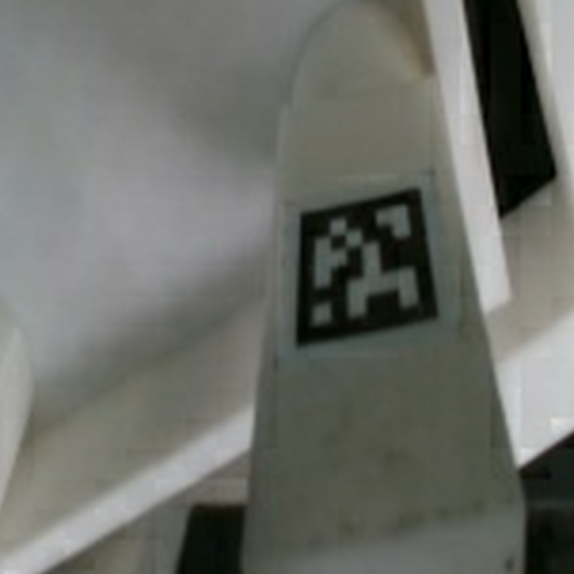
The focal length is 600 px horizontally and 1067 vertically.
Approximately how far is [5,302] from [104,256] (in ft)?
0.097

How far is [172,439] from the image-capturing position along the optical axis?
0.159m

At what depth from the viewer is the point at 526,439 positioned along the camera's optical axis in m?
0.142

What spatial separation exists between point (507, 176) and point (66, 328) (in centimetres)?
12.1

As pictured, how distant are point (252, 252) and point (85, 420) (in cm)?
5.8

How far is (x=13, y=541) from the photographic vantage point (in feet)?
0.560

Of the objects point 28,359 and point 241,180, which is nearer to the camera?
point 241,180

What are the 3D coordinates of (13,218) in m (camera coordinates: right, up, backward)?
(-0.070, 0.010, -0.163)

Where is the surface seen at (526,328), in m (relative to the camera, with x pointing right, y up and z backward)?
(0.055, -0.006, -0.134)

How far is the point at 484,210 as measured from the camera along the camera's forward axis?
13.4cm

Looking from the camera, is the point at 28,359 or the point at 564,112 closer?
the point at 564,112

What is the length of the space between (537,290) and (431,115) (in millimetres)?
52

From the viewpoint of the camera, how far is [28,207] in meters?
0.162

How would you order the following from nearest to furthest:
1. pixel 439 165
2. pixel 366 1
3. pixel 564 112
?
pixel 439 165
pixel 564 112
pixel 366 1

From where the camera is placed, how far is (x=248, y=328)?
16.4 centimetres

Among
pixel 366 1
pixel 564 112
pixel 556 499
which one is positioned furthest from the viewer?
pixel 556 499

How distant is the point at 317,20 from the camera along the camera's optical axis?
13.9 centimetres

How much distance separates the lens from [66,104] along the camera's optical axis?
0.496 ft

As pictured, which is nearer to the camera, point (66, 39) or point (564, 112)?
point (564, 112)

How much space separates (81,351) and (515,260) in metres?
0.118

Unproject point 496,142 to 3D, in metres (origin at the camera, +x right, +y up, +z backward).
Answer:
(0.052, 0.020, -0.144)

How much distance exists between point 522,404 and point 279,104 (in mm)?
71

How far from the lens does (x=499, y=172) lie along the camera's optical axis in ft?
0.478
